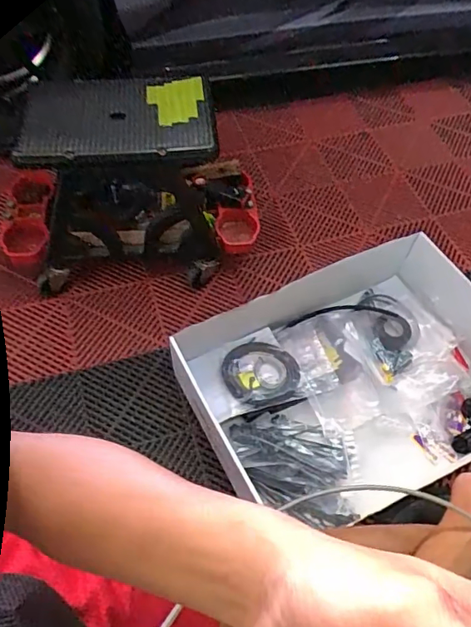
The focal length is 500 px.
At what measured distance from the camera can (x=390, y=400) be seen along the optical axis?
1031mm

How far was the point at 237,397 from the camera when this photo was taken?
98.8cm

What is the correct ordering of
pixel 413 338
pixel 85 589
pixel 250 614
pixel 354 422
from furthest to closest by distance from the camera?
pixel 413 338, pixel 354 422, pixel 85 589, pixel 250 614

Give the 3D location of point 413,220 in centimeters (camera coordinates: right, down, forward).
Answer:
(48.8, -25.5, 136.6)

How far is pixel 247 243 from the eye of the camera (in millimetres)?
1161

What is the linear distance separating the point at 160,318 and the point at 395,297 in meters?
0.555

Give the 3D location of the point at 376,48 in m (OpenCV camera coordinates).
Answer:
(0.493, -0.927, 1.746)

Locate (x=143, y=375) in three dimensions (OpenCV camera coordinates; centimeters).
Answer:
(-19.9, 13.4, 106.9)

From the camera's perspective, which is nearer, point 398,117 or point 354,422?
point 354,422

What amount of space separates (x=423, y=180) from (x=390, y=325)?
605 millimetres

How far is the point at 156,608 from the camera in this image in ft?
1.619

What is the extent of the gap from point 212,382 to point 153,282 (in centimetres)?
29.8

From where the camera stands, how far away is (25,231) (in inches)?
44.44

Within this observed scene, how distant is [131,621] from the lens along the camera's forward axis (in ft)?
1.583

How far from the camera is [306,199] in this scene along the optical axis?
4.621 ft

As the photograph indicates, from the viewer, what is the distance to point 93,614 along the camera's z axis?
48.1 cm

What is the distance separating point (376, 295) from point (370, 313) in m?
0.056

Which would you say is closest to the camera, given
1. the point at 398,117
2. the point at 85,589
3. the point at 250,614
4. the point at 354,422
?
the point at 250,614

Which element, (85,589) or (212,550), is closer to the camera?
(212,550)

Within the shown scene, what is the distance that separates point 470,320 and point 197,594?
1.021m

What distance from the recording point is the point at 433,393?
1.035 metres

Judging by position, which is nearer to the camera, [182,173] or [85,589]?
[85,589]

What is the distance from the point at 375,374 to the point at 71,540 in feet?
2.849
